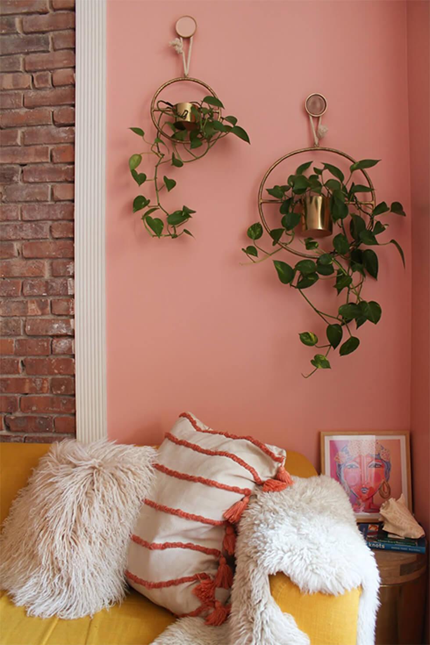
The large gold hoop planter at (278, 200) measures 0.3 m across.
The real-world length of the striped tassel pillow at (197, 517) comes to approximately 0.5 m.
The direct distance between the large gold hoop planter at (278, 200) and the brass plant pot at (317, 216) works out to 0.2 m.
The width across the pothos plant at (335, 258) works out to 0.5 m.
